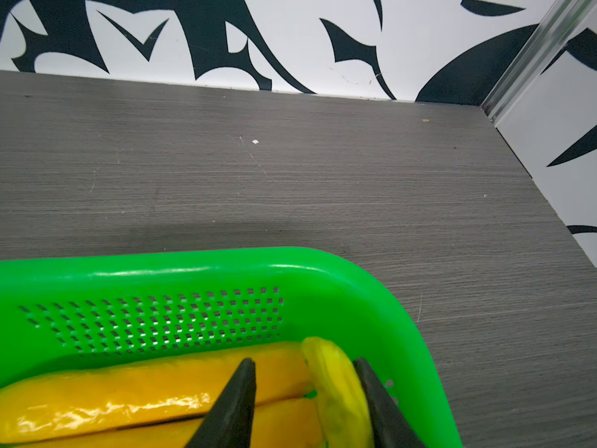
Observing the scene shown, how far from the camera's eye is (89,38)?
357 millimetres

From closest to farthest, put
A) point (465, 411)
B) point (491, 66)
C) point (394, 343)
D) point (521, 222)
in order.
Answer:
1. point (394, 343)
2. point (465, 411)
3. point (521, 222)
4. point (491, 66)

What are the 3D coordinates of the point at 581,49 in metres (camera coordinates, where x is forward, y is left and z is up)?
(0.353, -0.408, 0.236)

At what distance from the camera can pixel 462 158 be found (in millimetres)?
363

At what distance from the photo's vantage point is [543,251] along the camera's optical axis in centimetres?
28.9

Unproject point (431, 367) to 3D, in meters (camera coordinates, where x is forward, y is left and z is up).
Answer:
(0.117, -0.063, -0.064)

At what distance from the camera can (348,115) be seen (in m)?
0.38

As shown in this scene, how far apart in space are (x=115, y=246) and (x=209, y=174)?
0.372 ft

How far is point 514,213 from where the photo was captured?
317mm

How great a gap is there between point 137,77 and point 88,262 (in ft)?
1.26

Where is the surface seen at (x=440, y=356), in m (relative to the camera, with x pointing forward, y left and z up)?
(0.214, -0.124, -0.109)

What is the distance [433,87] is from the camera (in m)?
0.45

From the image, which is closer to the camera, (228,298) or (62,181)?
(228,298)

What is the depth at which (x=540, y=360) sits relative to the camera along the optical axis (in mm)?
222

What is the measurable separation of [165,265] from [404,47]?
1.479 ft

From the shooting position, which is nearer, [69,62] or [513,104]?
[69,62]

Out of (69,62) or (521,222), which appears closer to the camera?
(521,222)

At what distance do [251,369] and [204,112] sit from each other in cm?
34.5

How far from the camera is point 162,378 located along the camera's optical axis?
14.9 cm

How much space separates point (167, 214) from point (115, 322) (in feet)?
0.43

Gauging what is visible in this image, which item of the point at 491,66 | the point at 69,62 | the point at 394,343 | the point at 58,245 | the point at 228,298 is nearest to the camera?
the point at 394,343

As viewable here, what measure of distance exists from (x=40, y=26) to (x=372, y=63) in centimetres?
46.6

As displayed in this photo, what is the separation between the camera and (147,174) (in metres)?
0.28
